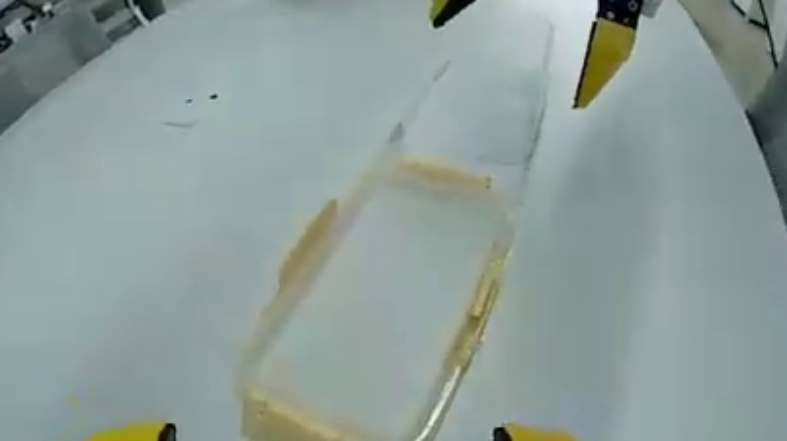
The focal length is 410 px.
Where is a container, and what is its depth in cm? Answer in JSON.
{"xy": [358, 352], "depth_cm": 20.4}
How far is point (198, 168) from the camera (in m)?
0.342
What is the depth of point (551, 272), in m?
0.209
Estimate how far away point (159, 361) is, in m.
0.221
